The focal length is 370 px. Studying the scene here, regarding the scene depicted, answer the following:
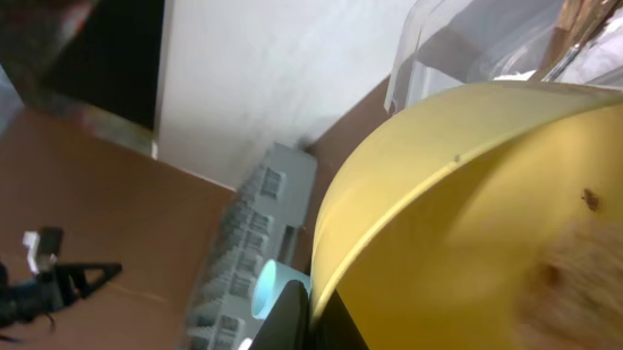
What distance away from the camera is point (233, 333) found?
0.607m

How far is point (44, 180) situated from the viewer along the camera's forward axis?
3.649ft

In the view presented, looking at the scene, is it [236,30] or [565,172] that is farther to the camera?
[236,30]

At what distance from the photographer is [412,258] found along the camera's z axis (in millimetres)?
142

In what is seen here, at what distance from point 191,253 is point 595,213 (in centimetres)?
120.7

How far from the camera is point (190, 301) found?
1114mm

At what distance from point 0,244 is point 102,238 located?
0.828ft

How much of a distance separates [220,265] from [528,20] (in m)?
0.901

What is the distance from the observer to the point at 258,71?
69.9 centimetres

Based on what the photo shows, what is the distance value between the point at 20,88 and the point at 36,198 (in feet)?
1.109

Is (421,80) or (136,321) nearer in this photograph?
(421,80)

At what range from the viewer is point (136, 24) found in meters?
0.703

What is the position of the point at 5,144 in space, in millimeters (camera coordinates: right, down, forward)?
(-937, -94, 1105)

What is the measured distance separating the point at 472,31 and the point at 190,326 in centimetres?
99.9

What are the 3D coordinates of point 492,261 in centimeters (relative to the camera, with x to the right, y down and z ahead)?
(7.2, 3.4, 14.7)

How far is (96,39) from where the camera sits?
0.784m

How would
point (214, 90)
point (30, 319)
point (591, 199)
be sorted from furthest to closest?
point (214, 90) → point (30, 319) → point (591, 199)

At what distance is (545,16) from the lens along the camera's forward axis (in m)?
0.306

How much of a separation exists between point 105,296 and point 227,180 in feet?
1.633

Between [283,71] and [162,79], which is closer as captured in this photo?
[283,71]

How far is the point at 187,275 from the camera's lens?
1181mm

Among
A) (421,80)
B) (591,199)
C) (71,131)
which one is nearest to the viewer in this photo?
(591,199)

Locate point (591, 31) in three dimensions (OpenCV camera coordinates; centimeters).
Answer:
(17.8, -9.2, 23.0)
